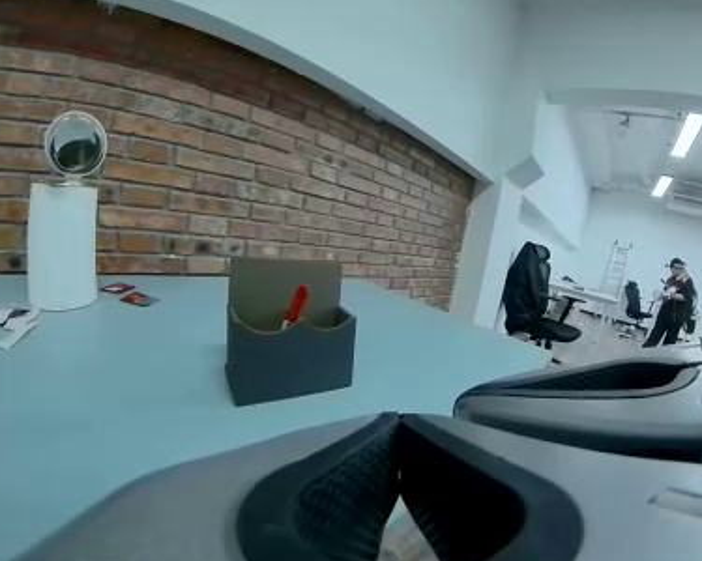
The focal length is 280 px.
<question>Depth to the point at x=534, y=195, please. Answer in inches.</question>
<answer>~78.2 in</answer>
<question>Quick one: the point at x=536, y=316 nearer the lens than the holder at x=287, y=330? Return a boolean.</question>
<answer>false</answer>
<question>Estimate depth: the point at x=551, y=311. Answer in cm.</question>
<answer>~222.1 cm</answer>
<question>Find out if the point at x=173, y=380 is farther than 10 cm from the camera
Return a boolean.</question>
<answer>true</answer>
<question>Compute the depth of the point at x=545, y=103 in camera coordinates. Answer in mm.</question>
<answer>~1342 mm</answer>
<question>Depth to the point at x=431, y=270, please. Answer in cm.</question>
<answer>~149.8 cm</answer>
